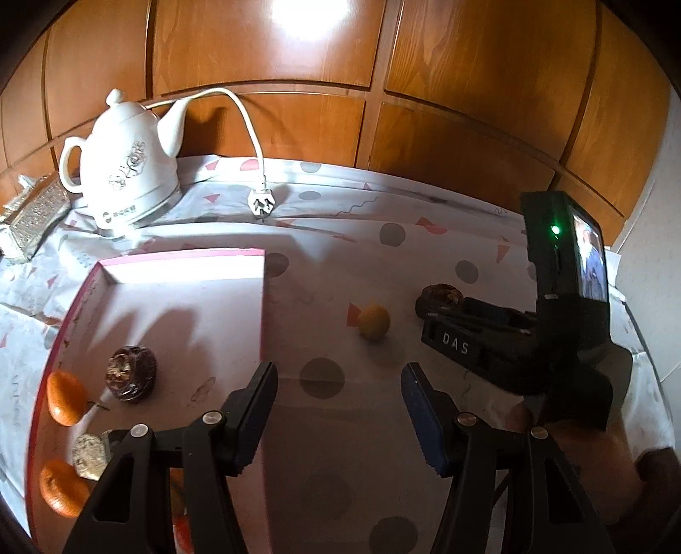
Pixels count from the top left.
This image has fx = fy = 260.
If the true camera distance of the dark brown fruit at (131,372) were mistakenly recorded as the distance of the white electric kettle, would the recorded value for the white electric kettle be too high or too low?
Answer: Too low.
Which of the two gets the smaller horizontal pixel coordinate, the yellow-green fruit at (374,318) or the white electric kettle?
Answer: The white electric kettle.
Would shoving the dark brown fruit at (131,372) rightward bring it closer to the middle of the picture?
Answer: Yes.
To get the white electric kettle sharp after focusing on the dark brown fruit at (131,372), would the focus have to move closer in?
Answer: No.
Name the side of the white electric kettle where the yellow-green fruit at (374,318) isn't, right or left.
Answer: Left.
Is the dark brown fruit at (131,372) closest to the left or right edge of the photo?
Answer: Left.
